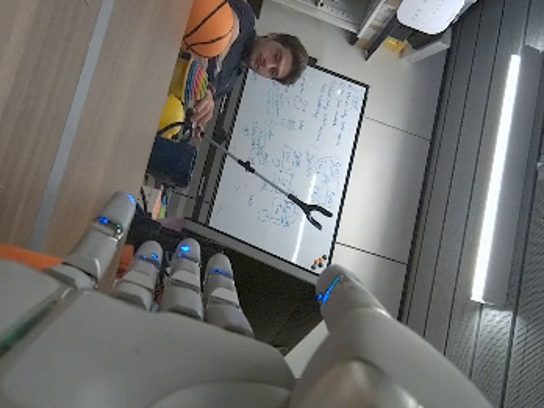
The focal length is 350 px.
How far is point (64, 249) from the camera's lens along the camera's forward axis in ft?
0.903

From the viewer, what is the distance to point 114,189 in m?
0.372

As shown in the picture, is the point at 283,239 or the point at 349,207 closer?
the point at 283,239

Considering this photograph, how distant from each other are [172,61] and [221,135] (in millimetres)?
1580

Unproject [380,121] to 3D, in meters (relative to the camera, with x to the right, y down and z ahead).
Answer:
(0.773, -0.543, 2.605)

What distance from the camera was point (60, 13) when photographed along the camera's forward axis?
0.198 meters

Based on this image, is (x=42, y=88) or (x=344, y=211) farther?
(x=344, y=211)

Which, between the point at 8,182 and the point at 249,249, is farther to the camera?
the point at 249,249

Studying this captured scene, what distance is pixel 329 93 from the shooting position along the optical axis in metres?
2.246

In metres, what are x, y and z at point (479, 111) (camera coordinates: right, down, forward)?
(1.271, -0.517, 2.273)

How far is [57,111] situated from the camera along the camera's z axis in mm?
218

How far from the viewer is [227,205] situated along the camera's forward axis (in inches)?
79.40

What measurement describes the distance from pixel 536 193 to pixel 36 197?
80.46 inches

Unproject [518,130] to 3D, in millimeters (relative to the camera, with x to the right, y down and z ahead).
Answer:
(1215, -329, 1831)

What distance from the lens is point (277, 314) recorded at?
0.798 meters

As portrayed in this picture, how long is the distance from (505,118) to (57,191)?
2.122 metres

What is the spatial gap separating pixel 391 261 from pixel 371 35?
148.7cm

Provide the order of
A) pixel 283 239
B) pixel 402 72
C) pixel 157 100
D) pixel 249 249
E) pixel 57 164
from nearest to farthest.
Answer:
1. pixel 57 164
2. pixel 157 100
3. pixel 249 249
4. pixel 283 239
5. pixel 402 72

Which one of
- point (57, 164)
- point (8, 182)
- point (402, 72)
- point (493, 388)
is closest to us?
point (8, 182)

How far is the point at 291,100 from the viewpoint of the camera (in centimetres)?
218.4

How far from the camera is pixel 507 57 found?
2.177 meters

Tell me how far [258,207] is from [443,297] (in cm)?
119.5

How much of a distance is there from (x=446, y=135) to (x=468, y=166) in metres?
0.374
